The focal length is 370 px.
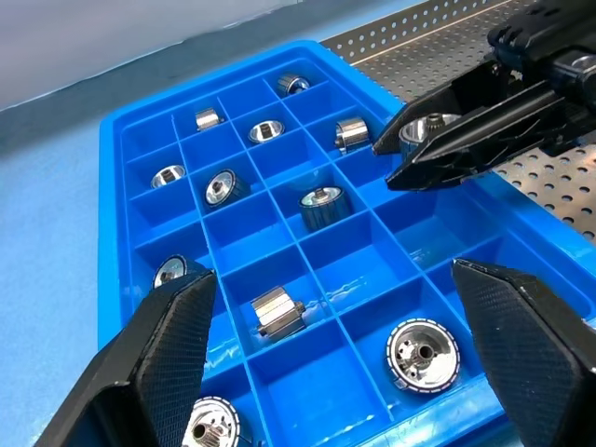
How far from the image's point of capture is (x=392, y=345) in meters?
0.192

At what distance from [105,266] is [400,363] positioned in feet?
0.570

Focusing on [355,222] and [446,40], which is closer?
[355,222]

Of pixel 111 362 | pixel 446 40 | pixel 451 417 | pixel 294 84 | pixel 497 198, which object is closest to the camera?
pixel 111 362

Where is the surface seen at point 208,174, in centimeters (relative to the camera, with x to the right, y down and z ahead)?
(-7.0, -4.0, 28.3)

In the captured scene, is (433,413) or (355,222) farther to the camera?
(355,222)

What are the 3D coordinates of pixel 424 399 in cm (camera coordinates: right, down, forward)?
(6.3, 8.7, 18.4)

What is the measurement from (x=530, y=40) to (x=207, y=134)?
23.8 cm

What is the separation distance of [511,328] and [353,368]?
0.141 m

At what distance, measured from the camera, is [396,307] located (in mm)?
206

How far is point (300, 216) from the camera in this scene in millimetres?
281

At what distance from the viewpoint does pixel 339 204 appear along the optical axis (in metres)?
0.248

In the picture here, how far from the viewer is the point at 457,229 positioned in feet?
0.787

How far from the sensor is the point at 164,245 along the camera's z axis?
24.3cm

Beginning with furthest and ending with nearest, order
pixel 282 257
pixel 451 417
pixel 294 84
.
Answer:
pixel 294 84 → pixel 282 257 → pixel 451 417

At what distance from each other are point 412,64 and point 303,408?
16.06 inches

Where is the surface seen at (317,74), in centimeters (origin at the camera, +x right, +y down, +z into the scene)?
(1.8, -14.5, 34.7)

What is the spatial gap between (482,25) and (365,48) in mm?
152

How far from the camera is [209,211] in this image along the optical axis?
0.910 ft

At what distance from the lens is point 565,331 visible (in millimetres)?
64

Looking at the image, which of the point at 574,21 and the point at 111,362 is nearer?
the point at 111,362

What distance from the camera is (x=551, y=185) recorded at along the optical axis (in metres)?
0.290

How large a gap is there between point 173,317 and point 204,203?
0.704 ft
